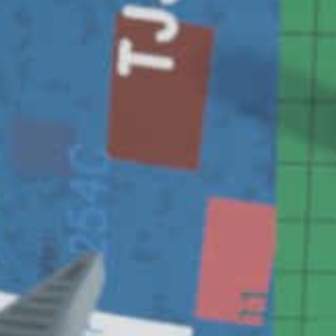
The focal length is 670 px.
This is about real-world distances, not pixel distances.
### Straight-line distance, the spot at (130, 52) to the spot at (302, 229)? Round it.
roughly 4 in

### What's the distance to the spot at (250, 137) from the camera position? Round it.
roughly 10 in

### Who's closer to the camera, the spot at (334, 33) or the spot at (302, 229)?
the spot at (334, 33)

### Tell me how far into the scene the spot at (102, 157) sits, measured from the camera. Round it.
roughly 11 in

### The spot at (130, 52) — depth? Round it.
roughly 10 in

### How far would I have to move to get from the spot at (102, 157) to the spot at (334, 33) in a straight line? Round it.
roughly 4 in

